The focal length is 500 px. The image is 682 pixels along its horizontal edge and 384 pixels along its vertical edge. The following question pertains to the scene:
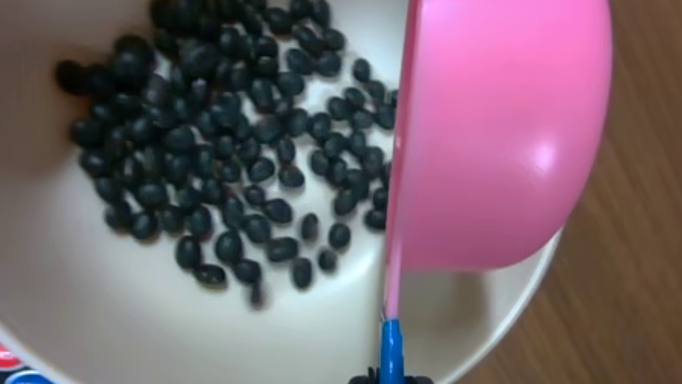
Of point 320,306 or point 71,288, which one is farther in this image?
point 320,306

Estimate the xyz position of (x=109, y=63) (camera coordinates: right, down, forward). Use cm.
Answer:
(-7.2, -4.0, 16.5)

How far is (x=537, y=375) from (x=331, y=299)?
6.01 inches

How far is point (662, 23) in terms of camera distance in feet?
1.029

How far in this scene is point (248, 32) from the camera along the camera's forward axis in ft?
0.604

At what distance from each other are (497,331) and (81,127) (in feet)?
0.452

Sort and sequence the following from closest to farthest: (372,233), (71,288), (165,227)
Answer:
(71,288) < (165,227) < (372,233)

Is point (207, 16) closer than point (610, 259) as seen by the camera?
Yes

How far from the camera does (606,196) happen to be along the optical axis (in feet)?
0.944

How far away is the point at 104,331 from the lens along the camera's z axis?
0.130 metres

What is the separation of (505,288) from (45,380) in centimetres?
15.8

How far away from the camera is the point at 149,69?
17.0 cm

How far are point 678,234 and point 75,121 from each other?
34.1cm

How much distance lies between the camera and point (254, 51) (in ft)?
0.601

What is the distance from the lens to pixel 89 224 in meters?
0.159

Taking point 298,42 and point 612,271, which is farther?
point 612,271

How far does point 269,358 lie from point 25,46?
0.111 metres

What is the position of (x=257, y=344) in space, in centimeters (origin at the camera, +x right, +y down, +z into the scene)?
(-2.7, 5.0, 16.4)

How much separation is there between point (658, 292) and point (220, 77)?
292 mm

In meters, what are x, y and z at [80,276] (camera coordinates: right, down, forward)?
(-0.072, 0.024, 0.143)

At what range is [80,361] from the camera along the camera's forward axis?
112 millimetres

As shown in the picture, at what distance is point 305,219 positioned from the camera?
189mm

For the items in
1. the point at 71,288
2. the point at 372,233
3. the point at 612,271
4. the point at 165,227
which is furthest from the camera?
the point at 612,271
